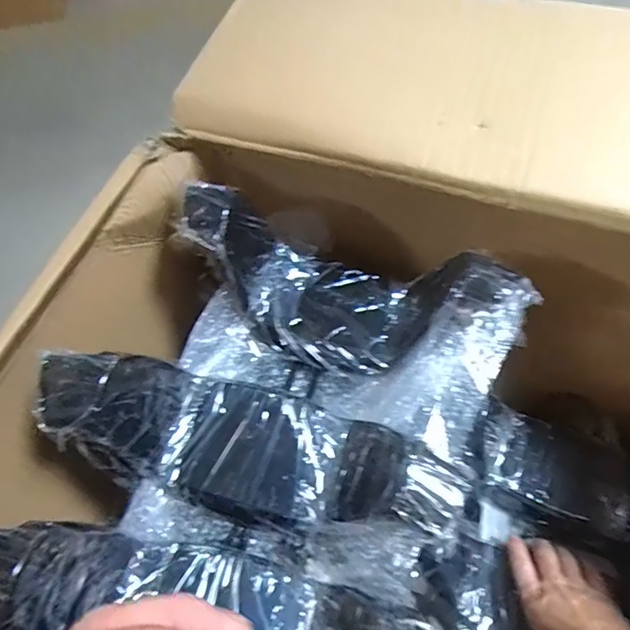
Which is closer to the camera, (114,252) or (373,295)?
(114,252)

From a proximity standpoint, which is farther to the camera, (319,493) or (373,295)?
(373,295)

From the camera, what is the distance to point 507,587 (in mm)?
542

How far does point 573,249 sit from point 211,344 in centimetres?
39.9

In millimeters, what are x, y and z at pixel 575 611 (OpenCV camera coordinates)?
(242, 275, 449)

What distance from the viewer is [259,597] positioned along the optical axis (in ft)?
1.179

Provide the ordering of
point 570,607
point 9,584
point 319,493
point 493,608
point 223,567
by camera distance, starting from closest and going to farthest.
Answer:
point 9,584 < point 223,567 < point 319,493 < point 570,607 < point 493,608

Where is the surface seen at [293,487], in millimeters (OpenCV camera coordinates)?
(-18, 147, 412)

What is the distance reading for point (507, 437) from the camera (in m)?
0.618

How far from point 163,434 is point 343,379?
182mm

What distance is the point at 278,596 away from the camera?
0.362 meters

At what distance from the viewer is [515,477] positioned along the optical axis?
59.2 cm

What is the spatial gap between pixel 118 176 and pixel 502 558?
0.572 meters

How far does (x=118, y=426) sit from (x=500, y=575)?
455 mm

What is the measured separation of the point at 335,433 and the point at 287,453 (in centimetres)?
4.6

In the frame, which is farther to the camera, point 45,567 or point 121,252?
point 121,252

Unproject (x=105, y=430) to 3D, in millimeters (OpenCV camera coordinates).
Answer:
(-148, 82, 342)

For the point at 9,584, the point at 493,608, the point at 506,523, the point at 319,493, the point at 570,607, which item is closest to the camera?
the point at 9,584

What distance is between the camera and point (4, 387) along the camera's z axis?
0.369 m

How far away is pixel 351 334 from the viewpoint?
0.487 metres

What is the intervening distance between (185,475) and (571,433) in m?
0.478

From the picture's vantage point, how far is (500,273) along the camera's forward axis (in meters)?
0.393

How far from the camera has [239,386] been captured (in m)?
0.439
